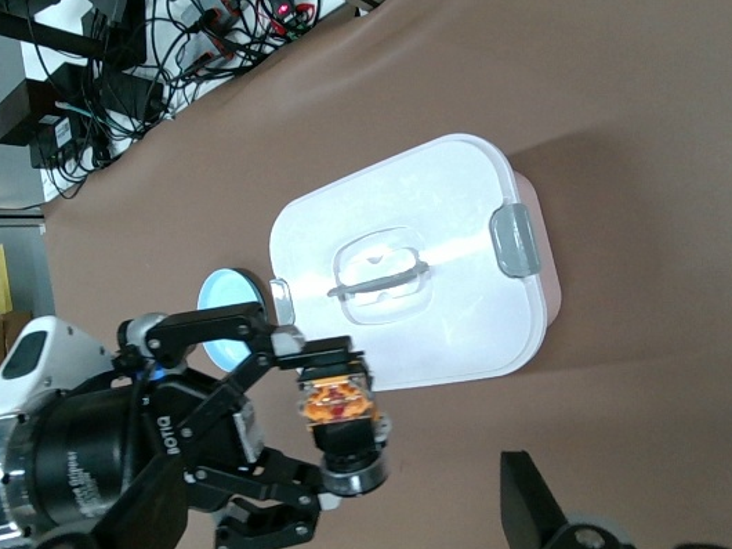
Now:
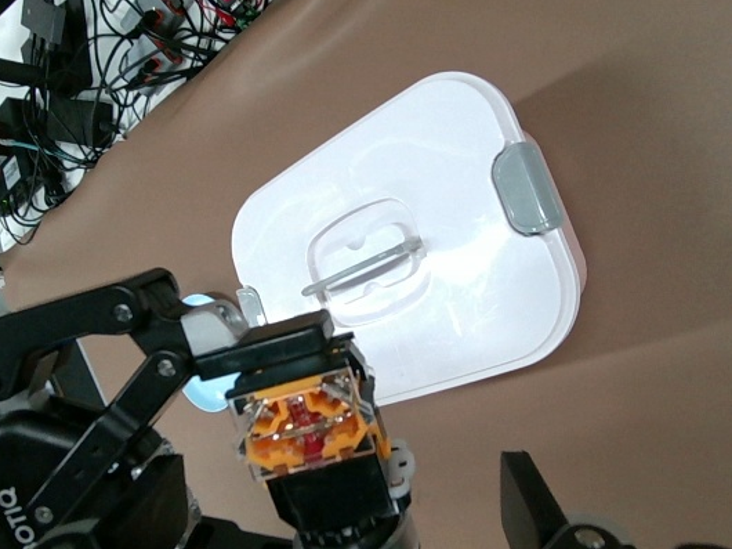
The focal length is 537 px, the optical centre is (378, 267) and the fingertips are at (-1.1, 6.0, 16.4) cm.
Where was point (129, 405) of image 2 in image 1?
[240, 379]
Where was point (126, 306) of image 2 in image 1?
[244, 326]
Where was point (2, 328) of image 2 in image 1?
[175, 330]
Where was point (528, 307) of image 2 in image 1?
[504, 332]
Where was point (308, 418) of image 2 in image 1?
[337, 396]
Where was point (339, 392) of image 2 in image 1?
[355, 385]
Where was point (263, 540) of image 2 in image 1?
[298, 462]
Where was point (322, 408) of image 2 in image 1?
[345, 391]
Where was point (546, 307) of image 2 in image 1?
[518, 334]
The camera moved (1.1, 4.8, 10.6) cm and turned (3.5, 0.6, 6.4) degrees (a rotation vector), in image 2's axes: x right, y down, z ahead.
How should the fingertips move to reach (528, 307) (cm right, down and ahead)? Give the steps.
Same point in image 1: (504, 332)
Lens distortion: small
With the camera's turn undone = (504, 332) rotated by (-3.5, -0.6, -6.4) degrees = (507, 351)
Disparity in y = 351 − 307 = 44 px
Pixels from centre = 351 − 267 = 84 px
Depth = (focal length × move down − pixels from centre × move ahead) ÷ disparity = (537 × 4.8 − 84 × 10.6) ÷ 44 = (2577.6 − 890.4) ÷ 44 = 1687.2 ÷ 44 = 38.3 cm
Right of the camera = (x − centre x) × depth ÷ focal length = (528 − 378) × 38.3 ÷ 537 = 10.7 cm
Down from the camera = (y − centre y) × depth ÷ focal length = (307 − 267) × 38.3 ÷ 537 = 2.9 cm
Offset = (right, down, depth) − fingertips = (10.7, 2.9, 38.3) − (-1.1, 6.0, 16.4) = (11.8, -3.1, 21.9) cm
Between the fingers? no
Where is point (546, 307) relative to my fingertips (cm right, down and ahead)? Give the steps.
Same point in image 1: (518, 334)
Lens distortion: small
With the camera's turn undone = (518, 334) rotated by (-3.5, -0.6, -6.4) degrees = (522, 351)
Disparity in y = 351 − 307 = 44 px
Pixels from centre = 351 − 267 = 84 px
Depth = (focal length × move down − pixels from centre × move ahead) ÷ disparity = (537 × 4.8 − 84 × 10.6) ÷ 44 = (2577.6 − 890.4) ÷ 44 = 1687.2 ÷ 44 = 38.3 cm
Right of the camera = (x − centre x) × depth ÷ focal length = (546 − 378) × 38.3 ÷ 537 = 12.0 cm
Down from the camera = (y − centre y) × depth ÷ focal length = (307 − 267) × 38.3 ÷ 537 = 2.9 cm
Offset = (right, down, depth) − fingertips = (12.0, 2.9, 38.3) − (-1.1, 6.0, 16.4) = (13.1, -3.1, 21.9) cm
Between the fingers? no
